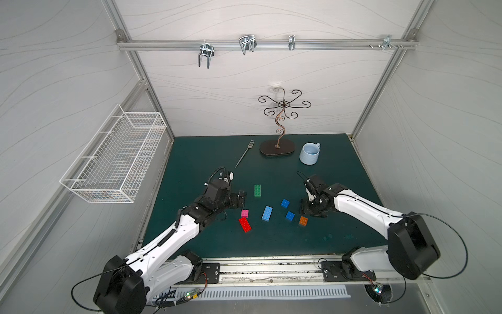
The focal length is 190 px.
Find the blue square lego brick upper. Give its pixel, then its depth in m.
(285, 203), 0.926 m
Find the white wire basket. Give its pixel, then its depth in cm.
(112, 168), 68.8 cm
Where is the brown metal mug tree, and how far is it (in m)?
(273, 147), 1.168 m
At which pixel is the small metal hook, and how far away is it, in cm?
(291, 45), 79.7 cm
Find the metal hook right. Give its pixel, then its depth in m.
(387, 41), 0.786 m
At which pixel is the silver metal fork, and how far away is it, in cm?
(251, 144), 119.3 cm
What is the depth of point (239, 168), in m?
1.095
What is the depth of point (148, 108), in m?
0.995
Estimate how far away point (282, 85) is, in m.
1.012
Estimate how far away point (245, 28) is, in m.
0.782
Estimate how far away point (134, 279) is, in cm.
39.4
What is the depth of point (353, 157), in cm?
115.0
